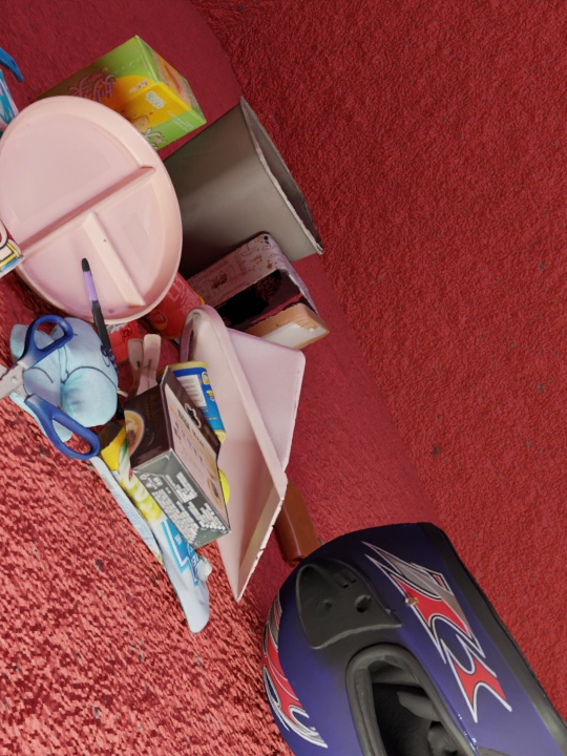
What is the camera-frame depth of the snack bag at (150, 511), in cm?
88.8
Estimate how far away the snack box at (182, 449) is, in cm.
88.1
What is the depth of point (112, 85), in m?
1.224
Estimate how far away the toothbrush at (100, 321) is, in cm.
92.2
